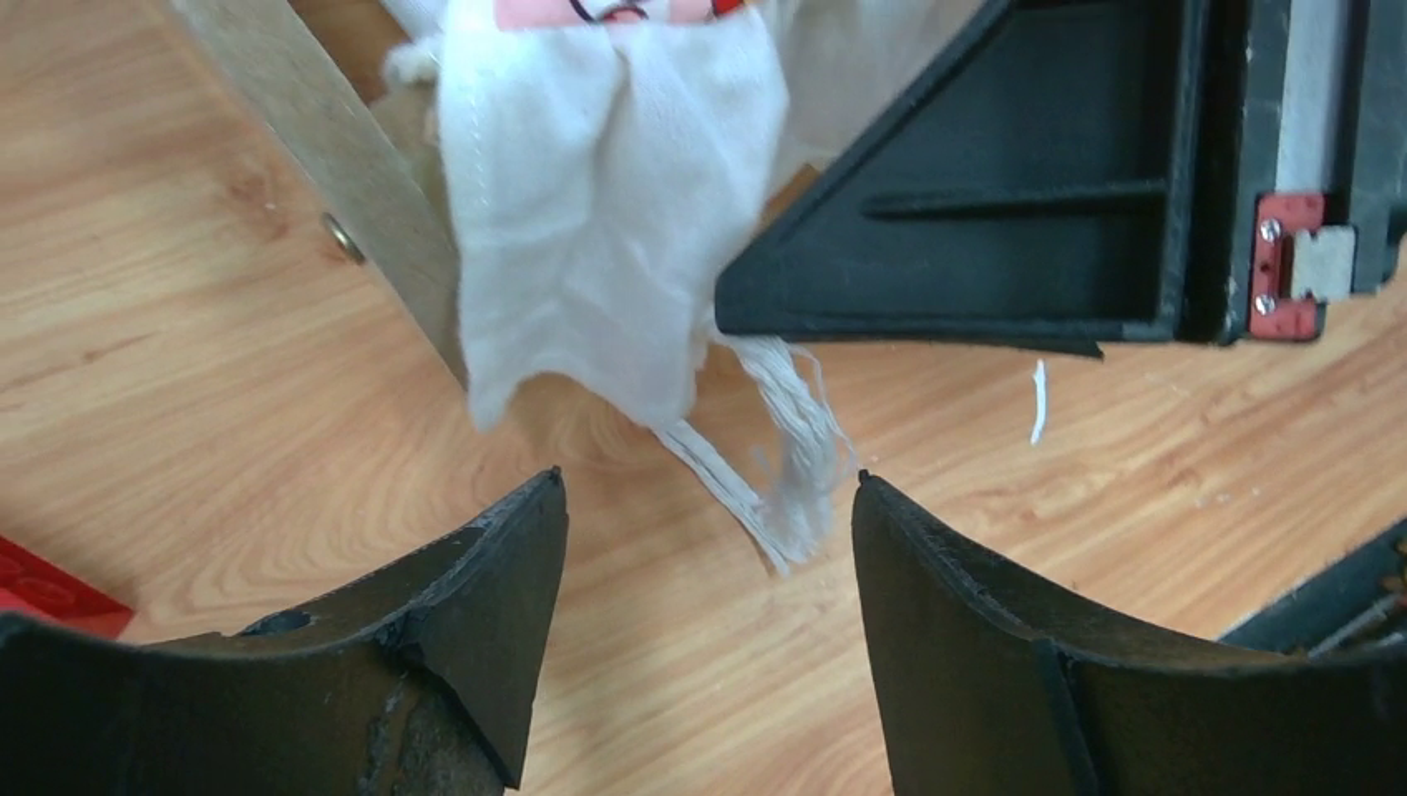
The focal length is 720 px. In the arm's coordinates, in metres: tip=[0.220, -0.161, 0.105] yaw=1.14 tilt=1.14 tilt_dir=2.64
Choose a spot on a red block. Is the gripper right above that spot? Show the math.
Red block: at (42, 592)
Going straight down, the gripper lands at: (663, 525)
Offset right in the image ≈ -0.167 m
Offset up in the image ≈ -0.023 m
Image right, in the arm's axes = (cos(yaw), sin(yaw)) = (cos(1.14), sin(1.14)) = (0.418, 0.909)
Image up, in the arm's axes = (-sin(yaw), cos(yaw)) = (-0.909, 0.418)
Move = offset right × image right + offset up × image up = -0.167 × (0.418, 0.909) + (-0.023) × (-0.909, 0.418) = (-0.049, -0.161) m
Target = tip + move = (0.220, -0.161) + (-0.049, -0.161) = (0.171, -0.322) m
Length of the move = √((-0.049)² + (-0.161)²) = 0.168 m
Lined up (within 0.02 m)? 0.168 ≥ 0.02, so no
